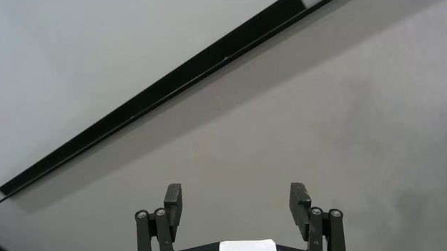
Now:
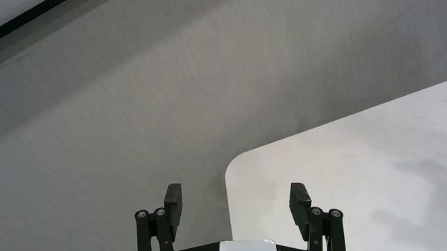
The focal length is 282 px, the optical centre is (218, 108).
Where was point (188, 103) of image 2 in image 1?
[255, 205]
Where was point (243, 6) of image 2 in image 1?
[292, 119]
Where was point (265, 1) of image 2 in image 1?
[310, 111]
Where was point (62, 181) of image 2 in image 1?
out of view
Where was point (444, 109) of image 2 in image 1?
out of view
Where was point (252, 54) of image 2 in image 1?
[306, 156]
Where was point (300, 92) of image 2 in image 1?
[359, 181]
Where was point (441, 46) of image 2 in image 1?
out of view
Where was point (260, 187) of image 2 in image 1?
out of view
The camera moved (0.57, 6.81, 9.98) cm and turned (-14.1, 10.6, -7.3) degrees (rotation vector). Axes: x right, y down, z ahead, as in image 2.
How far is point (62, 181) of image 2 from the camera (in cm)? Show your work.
Same point in image 1: out of view, so can't triangulate
Estimated depth ~ 56.6 cm
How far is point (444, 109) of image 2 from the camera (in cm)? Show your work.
Same point in image 1: out of view, so can't triangulate
Estimated depth ~ 46.8 cm
